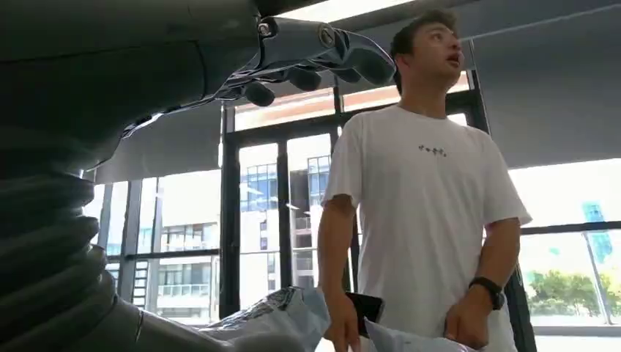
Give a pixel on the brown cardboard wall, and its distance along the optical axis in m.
I can't tell, because I don't see any brown cardboard wall.
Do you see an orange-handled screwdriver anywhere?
No
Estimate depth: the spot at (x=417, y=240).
Roughly 0.716 m
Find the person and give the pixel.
(x=425, y=213)
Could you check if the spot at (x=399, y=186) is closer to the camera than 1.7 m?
Yes
